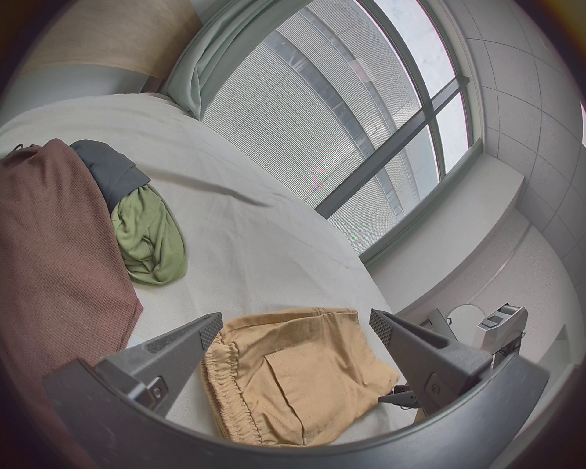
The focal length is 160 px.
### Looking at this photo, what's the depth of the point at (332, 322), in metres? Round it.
The point at (332, 322) sits about 0.32m away.

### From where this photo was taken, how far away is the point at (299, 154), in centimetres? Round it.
I'd estimate 112cm.

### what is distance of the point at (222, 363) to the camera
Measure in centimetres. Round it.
I'd estimate 11cm.

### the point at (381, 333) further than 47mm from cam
yes

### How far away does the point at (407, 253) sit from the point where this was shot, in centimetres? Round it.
About 175cm.

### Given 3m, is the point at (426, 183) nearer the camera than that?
yes

